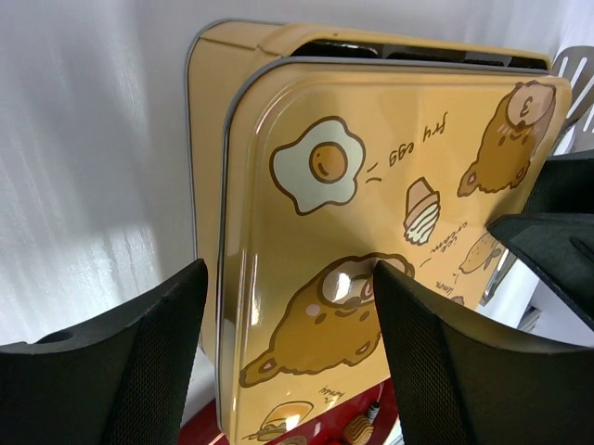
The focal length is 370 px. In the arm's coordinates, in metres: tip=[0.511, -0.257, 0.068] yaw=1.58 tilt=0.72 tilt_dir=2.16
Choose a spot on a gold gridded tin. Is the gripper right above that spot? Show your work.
Gold gridded tin: at (351, 148)
Spot straight below the gripper: (289, 269)
Offset right in the image ≈ 0.007 m
Offset up in the image ≈ 0.055 m
Image right, in the arm's axes = (cos(yaw), sin(yaw)) = (cos(1.58), sin(1.58)) = (-0.009, 1.000)
Image up, in the arm's axes = (-sin(yaw), cos(yaw)) = (-1.000, -0.009)
Move = offset right × image right + offset up × image up = 0.007 × (-0.009, 1.000) + 0.055 × (-1.000, -0.009) = (-0.055, 0.007) m
Target = tip + move = (0.511, -0.257) + (-0.055, 0.007) = (0.456, -0.250) m
Length of the move = √((-0.055)² + 0.007²) = 0.055 m
Lined up (within 0.02 m)? 0.055 ≥ 0.02, so no
